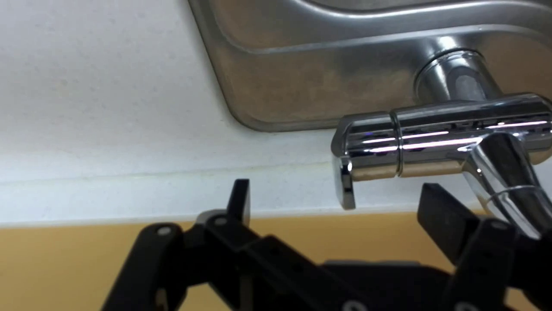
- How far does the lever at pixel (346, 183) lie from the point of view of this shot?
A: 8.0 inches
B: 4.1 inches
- A
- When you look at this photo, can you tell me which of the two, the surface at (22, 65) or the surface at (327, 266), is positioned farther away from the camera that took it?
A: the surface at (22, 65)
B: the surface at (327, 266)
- A
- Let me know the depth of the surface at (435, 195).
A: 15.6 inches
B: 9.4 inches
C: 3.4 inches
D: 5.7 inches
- D
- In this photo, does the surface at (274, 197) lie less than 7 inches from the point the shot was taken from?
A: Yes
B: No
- B
